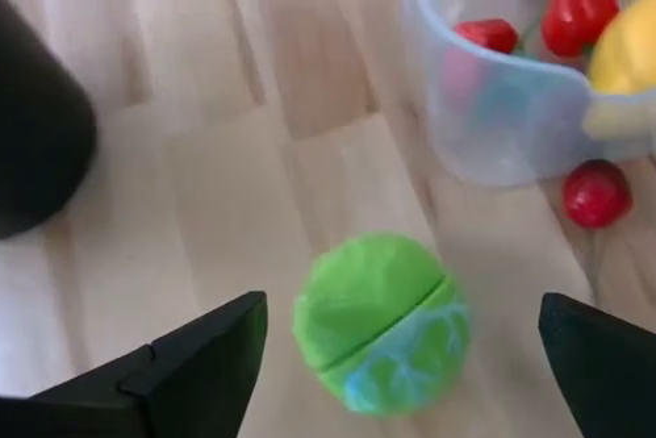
[request] If both were equally far from the lens, would the tiny red ball at (x=596, y=190) block more of the view behind it than the green ball at (x=381, y=316)?
a. yes
b. no
[reply] b
[request] Would a photo of the tiny red ball at (x=596, y=190) taken from the same distance as one of the green ball at (x=381, y=316) show it smaller?
a. no
b. yes
[reply] b
[request] If the robot grabbed the tiny red ball at (x=596, y=190) when it meant to grab the green ball at (x=381, y=316), did it err to the left or right?
a. left
b. right
[reply] b
[request] To reach the tiny red ball at (x=596, y=190) starting at the green ball at (x=381, y=316), which would be the wrong way to move in the image, right or left?
a. right
b. left
[reply] b
